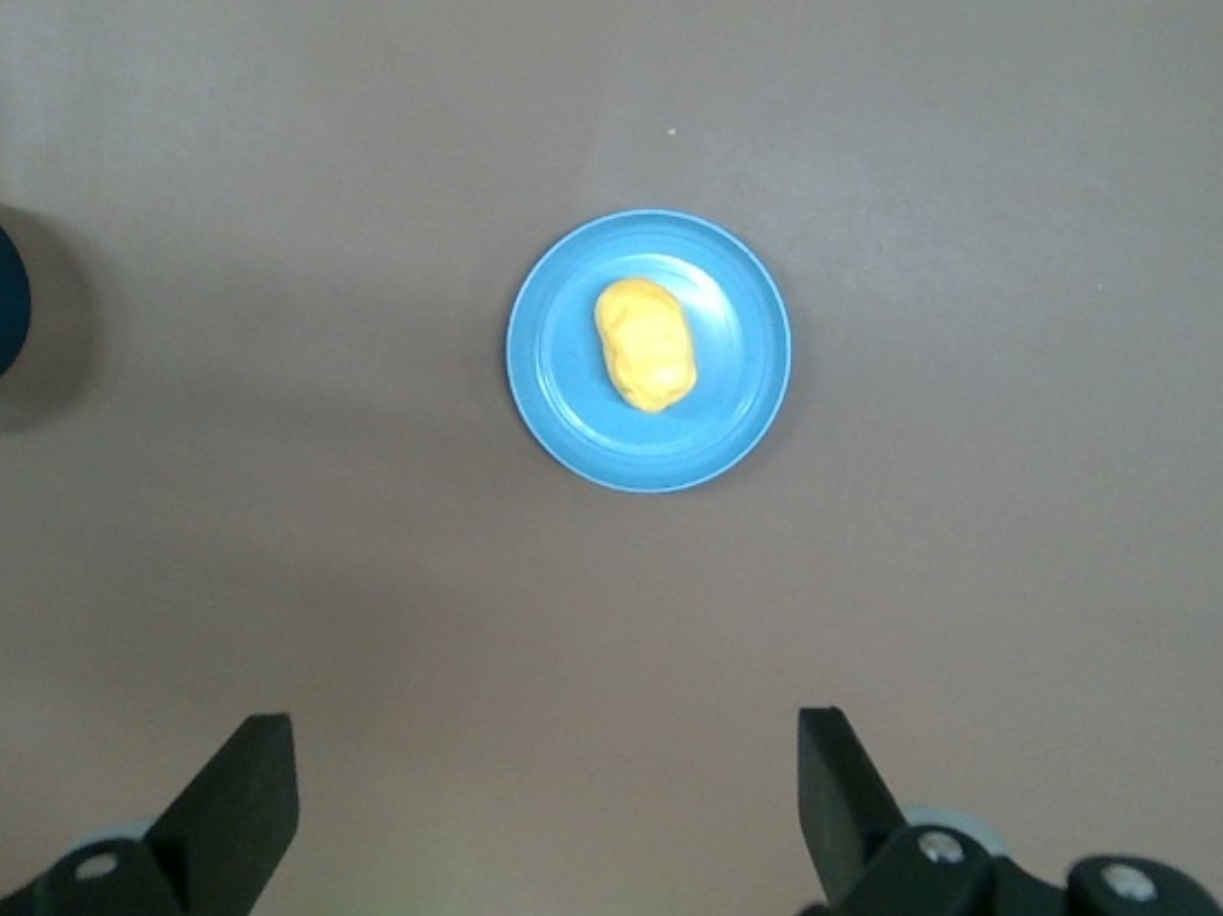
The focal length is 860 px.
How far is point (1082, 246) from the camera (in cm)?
58.1
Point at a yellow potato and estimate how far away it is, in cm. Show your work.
Position in the image: (645, 332)
Edges: (631, 279), (663, 410)
Size in the image = √((663 - 631)² + (410 - 279)²) = 135 px
Real size ≈ 9.0 cm
Depth = focal length × real size / size in the image = 860 × 9.0 / 135 = 57.3 cm
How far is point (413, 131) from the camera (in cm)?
60.2
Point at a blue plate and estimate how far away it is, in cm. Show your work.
Position in the image: (630, 449)
Edges: (508, 350), (789, 350)
Size in the image = 789 - 508 = 281 px
Real size ≈ 19.6 cm
Depth = focal length × real size / size in the image = 860 × 19.6 / 281 = 60.0 cm
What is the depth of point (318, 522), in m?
0.656
